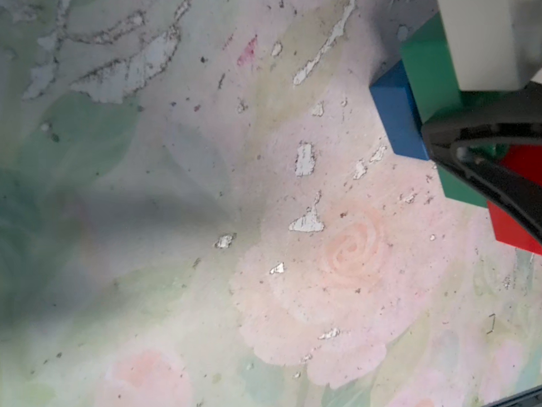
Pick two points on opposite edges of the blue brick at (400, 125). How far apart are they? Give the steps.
True span ≈ 3.3 cm
Edge pixels: (385, 72), (410, 156)
Span in pixels = √((410 - 385)² + (156 - 72)²) = 88 px
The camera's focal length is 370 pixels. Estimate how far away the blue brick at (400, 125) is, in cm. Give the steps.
Distance = focal length · true span / span in pixels = 370 · 3.3 / 88 = 13.9 cm
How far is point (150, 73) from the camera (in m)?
0.110
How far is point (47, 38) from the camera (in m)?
0.096
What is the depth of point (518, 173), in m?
0.124
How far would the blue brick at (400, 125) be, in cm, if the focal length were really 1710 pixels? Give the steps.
Distance = focal length · true span / span in pixels = 1710 · 3.3 / 88 = 64.1 cm
